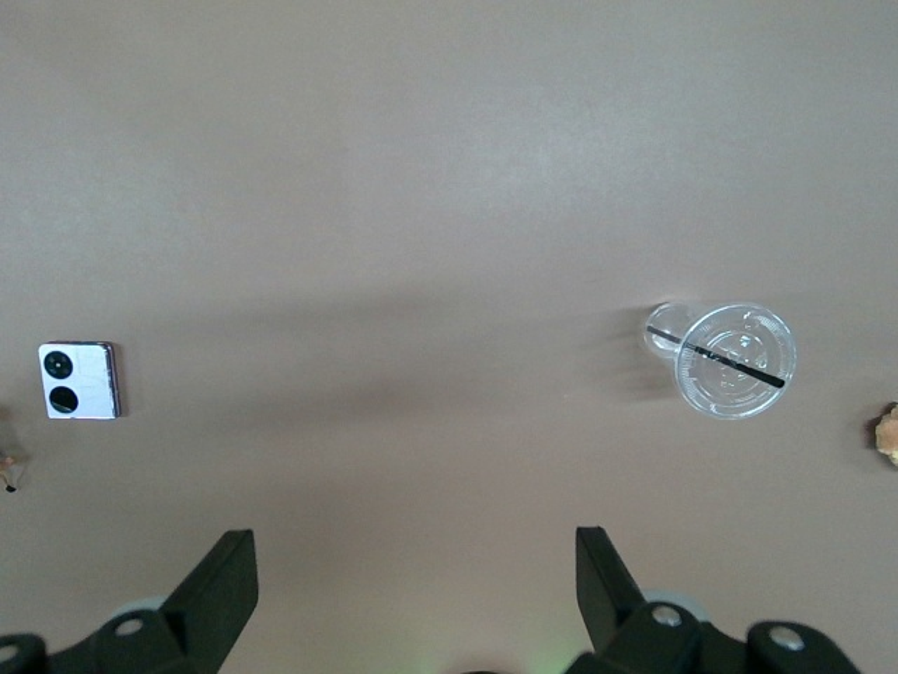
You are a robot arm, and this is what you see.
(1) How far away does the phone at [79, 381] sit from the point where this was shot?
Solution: It's roughly 58.6 cm from the lens.
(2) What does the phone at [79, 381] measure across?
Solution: 8.1 cm
